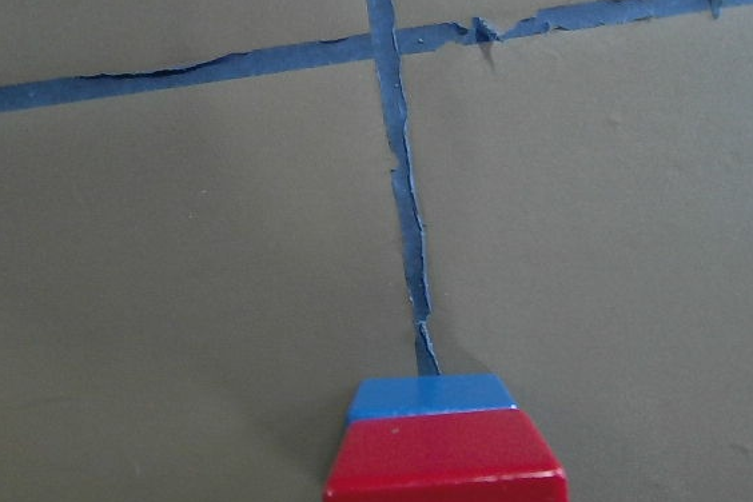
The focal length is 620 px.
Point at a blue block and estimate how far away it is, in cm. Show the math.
Location: (379, 402)
Opposite edges: (353, 402), (505, 387)
Span in pixels = sqrt((505 - 353)**2 + (402 - 387)**2) = 153 px
Actual span ~ 4.9 cm
Depth = focal length * actual span / span in pixels = 620 * 4.9 / 153 = 19.9 cm
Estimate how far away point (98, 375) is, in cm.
22.9
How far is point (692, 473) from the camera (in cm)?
22.5
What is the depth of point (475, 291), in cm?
23.0
